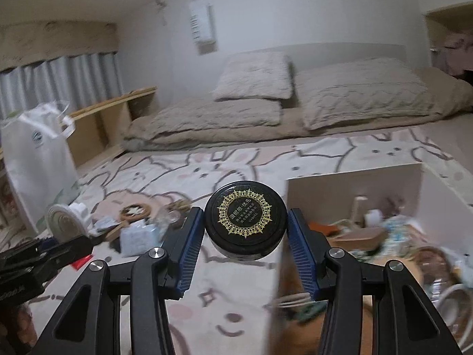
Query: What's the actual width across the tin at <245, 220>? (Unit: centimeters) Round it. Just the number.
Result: 5
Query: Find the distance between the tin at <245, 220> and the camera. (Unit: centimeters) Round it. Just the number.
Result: 11
